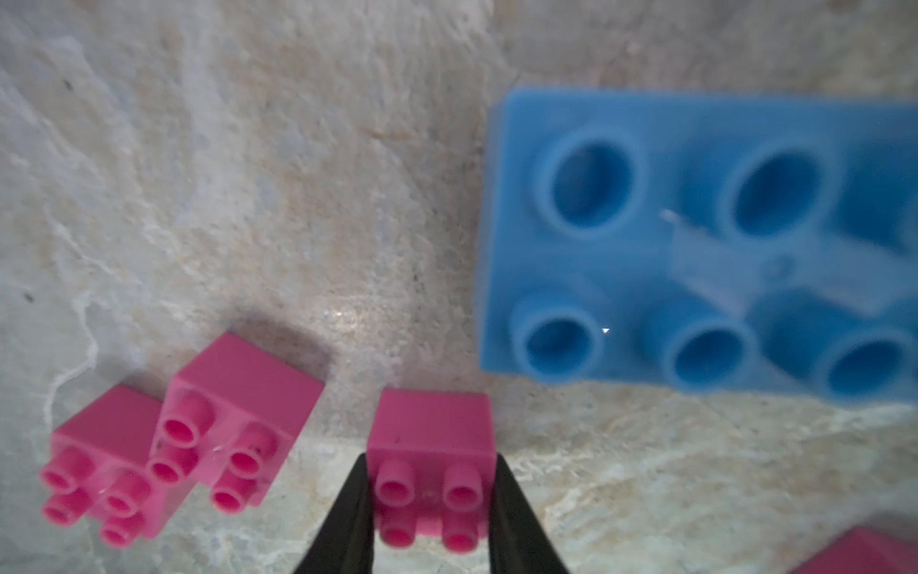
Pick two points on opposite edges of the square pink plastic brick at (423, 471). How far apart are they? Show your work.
Physical span ~ 3.1 cm
Edges: (368, 468), (494, 475)
Apparent span = sqrt((494 - 368)**2 + (475 - 468)**2) = 126 px
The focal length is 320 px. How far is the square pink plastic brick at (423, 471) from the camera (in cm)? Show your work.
Depth = focal length * physical span / apparent span = 320 * 3.1 / 126 = 7.9 cm
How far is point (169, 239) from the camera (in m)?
0.082
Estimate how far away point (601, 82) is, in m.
0.063
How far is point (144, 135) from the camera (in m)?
0.073
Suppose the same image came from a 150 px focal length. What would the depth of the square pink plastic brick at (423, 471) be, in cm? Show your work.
Depth = focal length * physical span / apparent span = 150 * 3.1 / 126 = 3.7 cm
